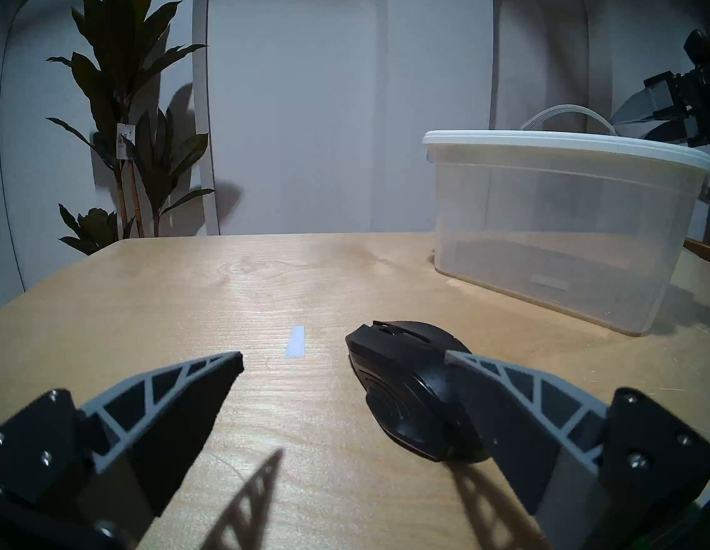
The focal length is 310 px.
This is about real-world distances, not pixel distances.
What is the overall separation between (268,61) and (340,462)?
1598 millimetres

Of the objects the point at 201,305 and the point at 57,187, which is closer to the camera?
the point at 201,305

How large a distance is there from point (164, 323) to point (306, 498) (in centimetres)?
21.2

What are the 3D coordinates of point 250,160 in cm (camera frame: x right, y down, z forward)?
(-50.2, -55.1, 141.0)

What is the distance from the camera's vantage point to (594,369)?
0.208 meters

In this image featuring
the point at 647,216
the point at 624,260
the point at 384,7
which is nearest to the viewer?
the point at 647,216

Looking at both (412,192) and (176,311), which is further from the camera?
(412,192)

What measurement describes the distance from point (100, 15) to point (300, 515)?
4.330 ft

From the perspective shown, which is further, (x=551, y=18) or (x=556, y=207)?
(x=551, y=18)

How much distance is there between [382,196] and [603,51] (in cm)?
155.2

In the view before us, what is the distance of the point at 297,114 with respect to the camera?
1.367m

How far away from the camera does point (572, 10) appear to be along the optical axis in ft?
4.378

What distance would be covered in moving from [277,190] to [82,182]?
1008mm

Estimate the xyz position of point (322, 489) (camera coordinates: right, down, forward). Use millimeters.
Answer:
(-15, 99, 132)

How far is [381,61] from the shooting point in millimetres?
1258

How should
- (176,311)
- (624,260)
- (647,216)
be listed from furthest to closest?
(176,311), (624,260), (647,216)

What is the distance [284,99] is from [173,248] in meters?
1.154

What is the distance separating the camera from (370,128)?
56.21 inches

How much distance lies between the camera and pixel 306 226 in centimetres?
155.8

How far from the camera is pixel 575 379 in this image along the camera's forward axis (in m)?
0.199

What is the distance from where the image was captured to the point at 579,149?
216 mm

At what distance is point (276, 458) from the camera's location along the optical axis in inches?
5.75

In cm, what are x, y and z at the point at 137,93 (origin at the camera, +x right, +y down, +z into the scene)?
(-89.2, -74.4, 106.2)
